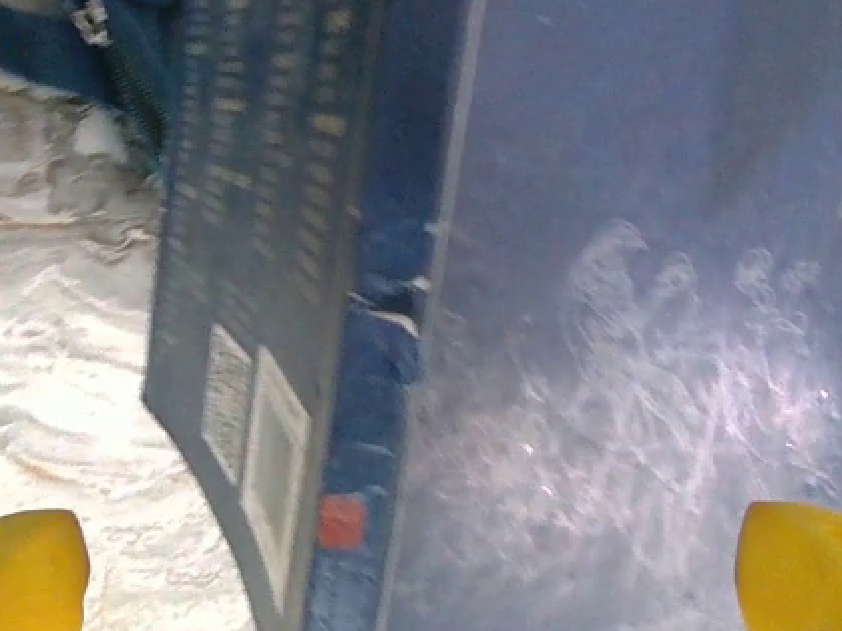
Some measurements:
left-right and up-down from the gripper's centerline to the blue cover seen at (606, 277) ... Right: 1.1 in, up: 0.9 in.
the blue cover seen at (606, 277) forward distance from tips along the gripper's pointing direction ... 1.0 in.
